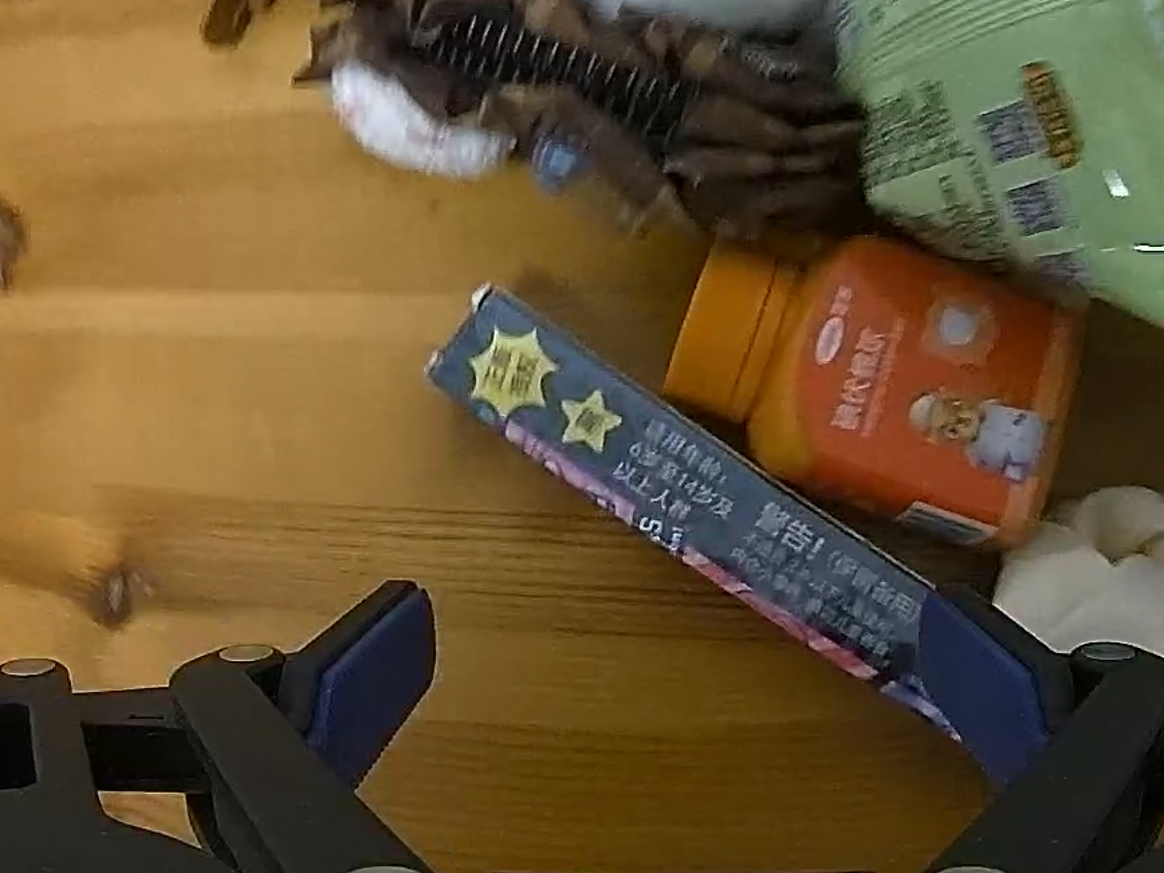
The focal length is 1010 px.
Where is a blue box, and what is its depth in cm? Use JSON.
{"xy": [681, 503], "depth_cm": 20.4}
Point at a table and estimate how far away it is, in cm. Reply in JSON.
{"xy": [78, 341], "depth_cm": 22.8}
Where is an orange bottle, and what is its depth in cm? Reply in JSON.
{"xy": [884, 384], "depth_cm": 19.6}
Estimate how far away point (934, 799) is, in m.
0.215
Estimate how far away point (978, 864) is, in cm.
6.4
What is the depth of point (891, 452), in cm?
19.4
